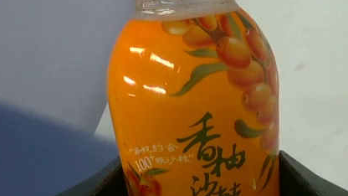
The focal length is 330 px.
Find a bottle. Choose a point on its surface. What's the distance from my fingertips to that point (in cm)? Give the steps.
Where the fingertips would meet: pixel (205, 149), depth ≈ 14.9 cm
Bottle: pixel (195, 130), depth ≈ 9.8 cm
Forward = object depth - fingertip depth = 9.8 - 14.9 = -5.1 cm
Right of the fingertips ≈ -0.3 cm
Down from the fingertips ≈ -1.2 cm
Straight-line distance = √(forward² + right² + down²) = √((-5.1)² + (-0.3)² + (-1.2)²) = 5.2 cm
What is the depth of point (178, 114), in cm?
9.6
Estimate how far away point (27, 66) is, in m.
0.666
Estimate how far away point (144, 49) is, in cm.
9.6
